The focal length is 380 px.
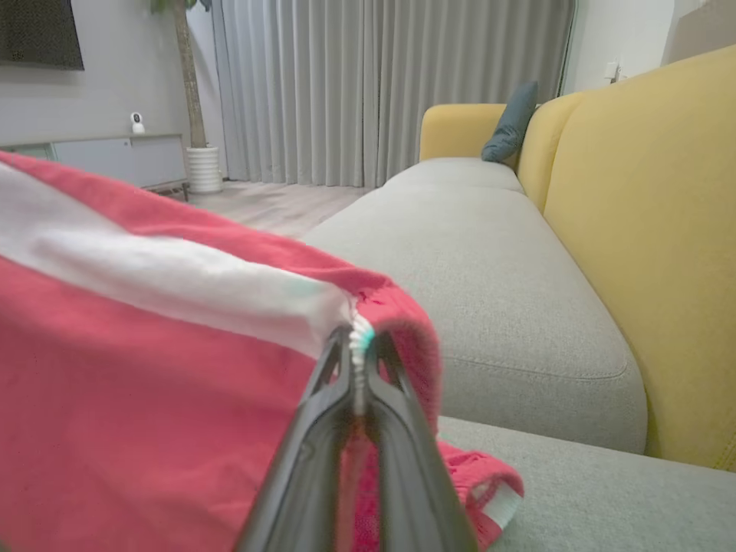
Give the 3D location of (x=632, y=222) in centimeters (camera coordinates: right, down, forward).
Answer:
(38.0, -7.6, 55.7)

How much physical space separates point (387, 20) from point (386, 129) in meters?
0.82

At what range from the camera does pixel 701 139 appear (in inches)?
16.57

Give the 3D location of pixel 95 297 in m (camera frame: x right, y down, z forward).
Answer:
(-0.101, 0.008, 0.135)

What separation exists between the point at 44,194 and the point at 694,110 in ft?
2.03

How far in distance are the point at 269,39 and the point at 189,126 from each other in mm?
1067

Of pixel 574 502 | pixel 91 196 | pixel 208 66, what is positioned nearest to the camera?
pixel 91 196

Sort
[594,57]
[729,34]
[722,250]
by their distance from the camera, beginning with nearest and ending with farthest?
[722,250]
[729,34]
[594,57]

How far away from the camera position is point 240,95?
372.6cm

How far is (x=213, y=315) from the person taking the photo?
4.85 inches

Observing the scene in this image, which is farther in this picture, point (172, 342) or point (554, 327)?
point (554, 327)

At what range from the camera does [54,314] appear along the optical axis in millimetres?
134

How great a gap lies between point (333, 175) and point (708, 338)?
142.45 inches

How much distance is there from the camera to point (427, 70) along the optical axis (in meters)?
3.26

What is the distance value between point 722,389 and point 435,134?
2.45 m

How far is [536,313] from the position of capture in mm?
455

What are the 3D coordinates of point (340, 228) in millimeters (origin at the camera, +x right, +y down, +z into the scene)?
(-57, -96, 788)

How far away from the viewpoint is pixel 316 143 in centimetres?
369.2

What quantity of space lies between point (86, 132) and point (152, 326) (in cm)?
305.2

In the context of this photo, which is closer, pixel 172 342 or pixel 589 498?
pixel 172 342

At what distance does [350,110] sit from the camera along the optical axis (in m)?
3.51

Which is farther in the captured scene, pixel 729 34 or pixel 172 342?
pixel 729 34

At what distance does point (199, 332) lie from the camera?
126mm
